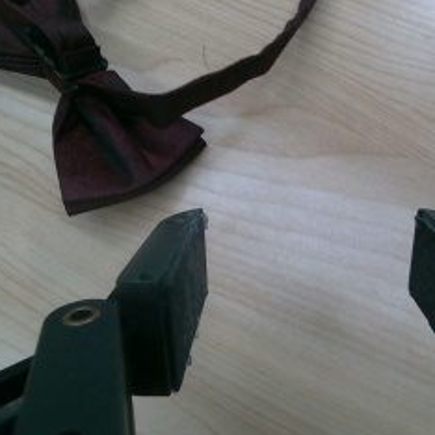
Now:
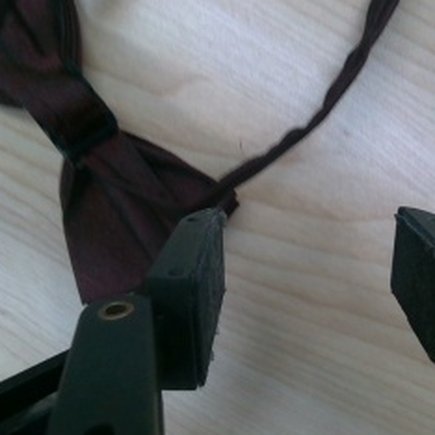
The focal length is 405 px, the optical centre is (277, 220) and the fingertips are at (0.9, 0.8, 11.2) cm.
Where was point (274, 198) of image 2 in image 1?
[236, 142]
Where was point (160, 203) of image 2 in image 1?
[138, 136]
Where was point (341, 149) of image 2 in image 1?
[289, 104]
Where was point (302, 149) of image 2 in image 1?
[256, 104]
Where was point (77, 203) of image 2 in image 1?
[66, 132]
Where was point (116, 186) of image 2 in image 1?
[100, 113]
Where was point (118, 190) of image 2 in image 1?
[102, 117]
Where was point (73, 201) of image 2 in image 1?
[63, 134]
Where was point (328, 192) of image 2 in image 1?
[281, 136]
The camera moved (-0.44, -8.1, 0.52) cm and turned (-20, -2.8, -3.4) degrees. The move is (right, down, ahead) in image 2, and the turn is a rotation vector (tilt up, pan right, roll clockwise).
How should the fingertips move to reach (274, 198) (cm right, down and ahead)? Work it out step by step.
In image 1: (236, 142)
Lens distortion: small
Without the rotation = (236, 142) rotated by (20, 2.8, 3.4) degrees = (262, -24)
Disparity in y = -24 - 198 = -222 px
Pixels from centre = -24 - 220 = -244 px
Depth = (focal length * move down - pixels from centre * move ahead) / disparity = (405 * (-8.1) - (-244) * 0.52) / (-222) = (-3280.5 - (-126.88)) / (-222) = -3153.62 / (-222) = 14.2 cm
Right of the camera = (x - centre x) * depth / focal length = (274 - 277) * 14.2 / 405 = -0.1 cm
Down from the camera = (y - centre y) * depth / focal length = (198 - 220) * 14.2 / 405 = -0.8 cm
Offset = (right, down, depth) - fingertips = (-0.1, -0.8, 14.2) - (0.9, 0.8, 11.2) = (-1.0, -1.6, 3.0) cm
Between the fingers? no
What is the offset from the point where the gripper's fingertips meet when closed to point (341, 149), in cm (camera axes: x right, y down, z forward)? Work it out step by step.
In image 1: (289, 104)
Lens distortion: small
Without the rotation = (289, 104) rotated by (20, 2.8, 3.4) degrees = (326, -73)
Disparity in y = -73 - 149 = -222 px
Pixels from centre = -73 - 220 = -293 px
Depth = (focal length * move down - pixels from centre * move ahead) / disparity = (405 * (-8.1) - (-293) * 0.52) / (-222) = (-3280.5 - (-152.36)) / (-222) = -3128.14 / (-222) = 14.1 cm
Right of the camera = (x - centre x) * depth / focal length = (341 - 277) * 14.1 / 405 = 2.2 cm
Down from the camera = (y - centre y) * depth / focal length = (149 - 220) * 14.1 / 405 = -2.5 cm
Offset = (right, down, depth) - fingertips = (2.2, -2.5, 14.1) - (0.9, 0.8, 11.2) = (1.3, -3.3, 2.9) cm
Between the fingers? no
